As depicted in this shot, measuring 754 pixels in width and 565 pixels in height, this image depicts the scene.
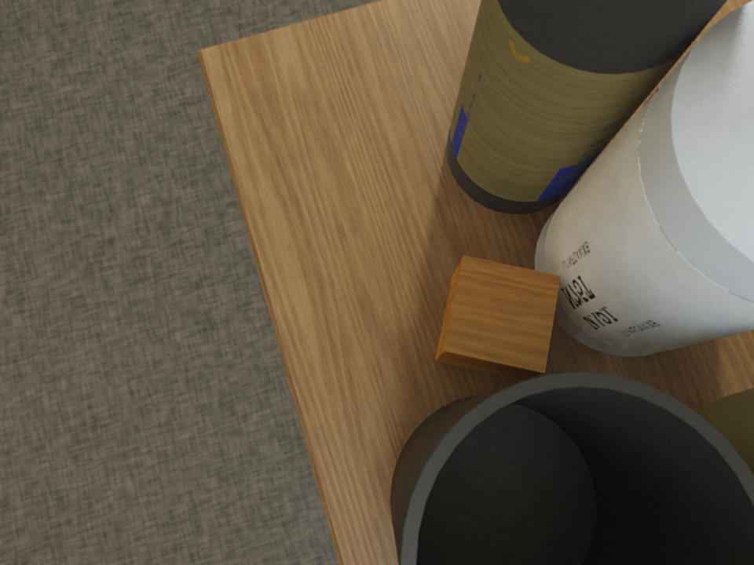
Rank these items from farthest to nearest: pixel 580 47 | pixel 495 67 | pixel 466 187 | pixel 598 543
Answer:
1. pixel 466 187
2. pixel 598 543
3. pixel 495 67
4. pixel 580 47

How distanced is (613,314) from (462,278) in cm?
4.8

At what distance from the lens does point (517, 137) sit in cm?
18.9

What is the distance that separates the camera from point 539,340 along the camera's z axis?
20.5cm

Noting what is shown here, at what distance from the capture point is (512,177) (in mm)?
215

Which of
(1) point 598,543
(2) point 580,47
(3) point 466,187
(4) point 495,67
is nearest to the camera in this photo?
(2) point 580,47

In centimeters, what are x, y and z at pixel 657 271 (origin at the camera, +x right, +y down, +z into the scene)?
(6.9, -0.3, 15.5)

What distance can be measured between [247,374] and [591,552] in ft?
2.772

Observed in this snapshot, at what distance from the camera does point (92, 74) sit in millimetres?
1124

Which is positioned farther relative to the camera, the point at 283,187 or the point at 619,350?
the point at 283,187

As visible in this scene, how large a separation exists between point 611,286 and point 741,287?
47 millimetres

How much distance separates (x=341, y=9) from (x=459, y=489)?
1.097 metres

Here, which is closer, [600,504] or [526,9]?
[526,9]

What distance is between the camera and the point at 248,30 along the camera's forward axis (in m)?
1.144

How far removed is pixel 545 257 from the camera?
0.228 metres

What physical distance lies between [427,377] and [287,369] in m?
0.052

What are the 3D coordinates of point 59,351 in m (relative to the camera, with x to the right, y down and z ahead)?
(-0.512, 0.112, 1.018)

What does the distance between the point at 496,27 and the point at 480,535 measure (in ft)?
0.537

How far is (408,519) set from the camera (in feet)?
0.411

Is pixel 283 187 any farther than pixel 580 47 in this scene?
Yes

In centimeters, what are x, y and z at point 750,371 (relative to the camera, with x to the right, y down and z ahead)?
(13.9, 3.3, 23.5)

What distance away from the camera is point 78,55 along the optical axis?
113.3 cm

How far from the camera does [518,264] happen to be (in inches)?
9.61
